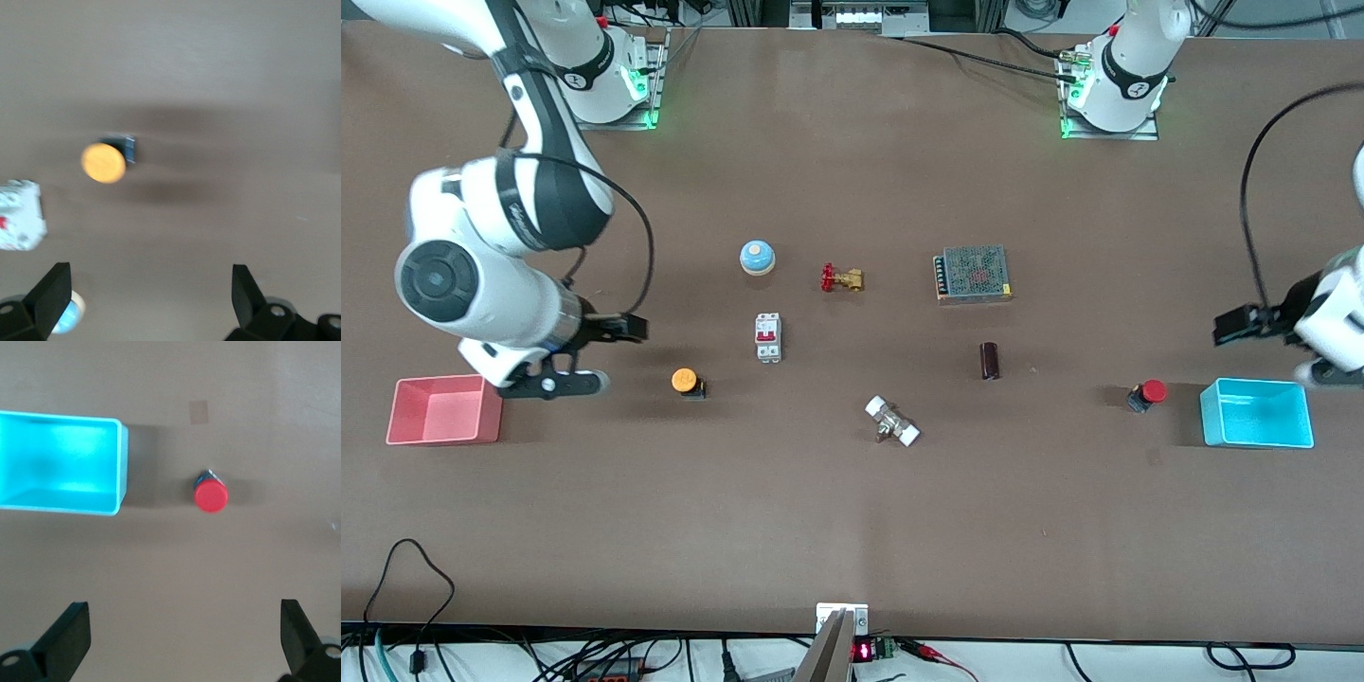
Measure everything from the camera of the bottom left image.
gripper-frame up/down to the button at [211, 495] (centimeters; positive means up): +3.3
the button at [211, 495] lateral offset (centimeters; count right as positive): +1.5
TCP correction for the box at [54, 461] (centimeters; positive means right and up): [-19.2, +7.1]
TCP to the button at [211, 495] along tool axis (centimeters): 20.3
